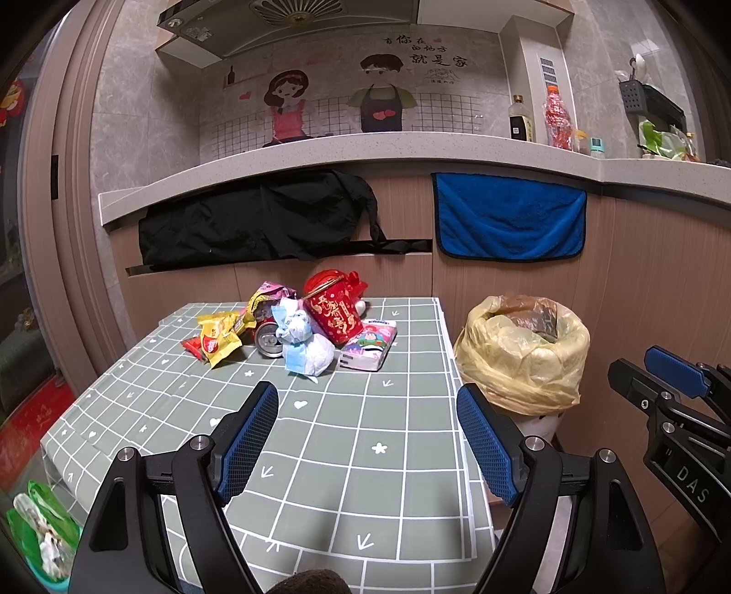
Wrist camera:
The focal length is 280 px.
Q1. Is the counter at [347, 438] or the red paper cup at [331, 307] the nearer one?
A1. the counter

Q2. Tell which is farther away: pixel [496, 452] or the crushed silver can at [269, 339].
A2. the crushed silver can at [269, 339]

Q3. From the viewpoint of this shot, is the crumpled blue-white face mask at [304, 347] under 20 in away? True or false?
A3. true

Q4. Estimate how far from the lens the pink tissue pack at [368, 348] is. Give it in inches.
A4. 14.2 in

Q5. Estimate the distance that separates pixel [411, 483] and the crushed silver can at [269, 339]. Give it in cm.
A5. 27.6 cm

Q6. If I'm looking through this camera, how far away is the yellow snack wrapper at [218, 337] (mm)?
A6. 385 mm

